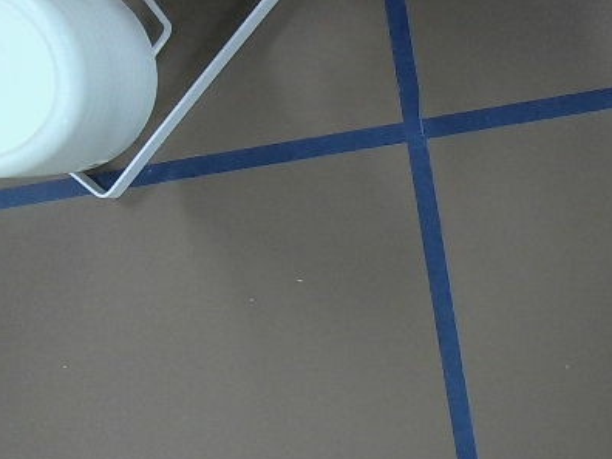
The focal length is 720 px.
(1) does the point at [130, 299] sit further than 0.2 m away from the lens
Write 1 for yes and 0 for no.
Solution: 1
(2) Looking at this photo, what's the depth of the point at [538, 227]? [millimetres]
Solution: The depth is 338 mm.
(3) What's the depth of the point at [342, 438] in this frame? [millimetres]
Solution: Approximately 351 mm.
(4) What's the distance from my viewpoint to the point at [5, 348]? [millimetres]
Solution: About 370 mm.
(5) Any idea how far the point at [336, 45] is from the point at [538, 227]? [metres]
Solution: Best guess: 0.131 m.
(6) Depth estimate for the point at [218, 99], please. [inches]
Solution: It's 14.0 in away.
